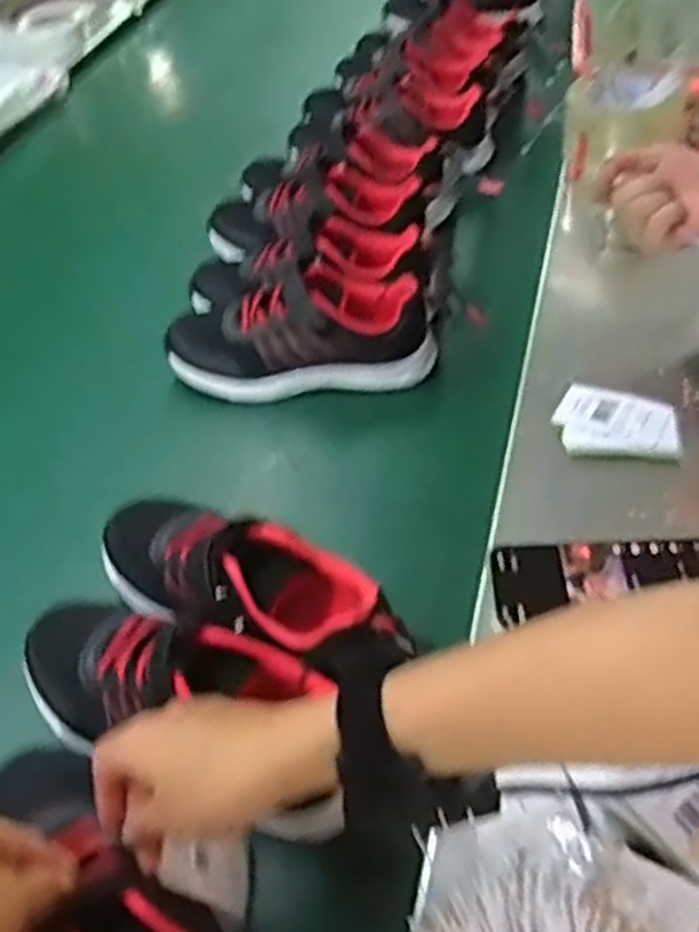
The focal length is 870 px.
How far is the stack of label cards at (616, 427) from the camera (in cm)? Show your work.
Opposite edges: (551, 419), (678, 424)
Physical size across the view ~ 9.7 cm
Apparent size = sqrt((678 - 551)**2 + (424 - 419)**2) = 127 px
Depth = focal length * physical size / apparent size = 870 * 9.7 / 127 = 66.4 cm
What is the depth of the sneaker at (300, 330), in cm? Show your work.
Opposite edges: (164, 346), (429, 322)
Physical size across the view ~ 23.5 cm
Apparent size = sqrt((429 - 164)**2 + (346 - 322)**2) = 266 px
Depth = focal length * physical size / apparent size = 870 * 23.5 / 266 = 76.9 cm
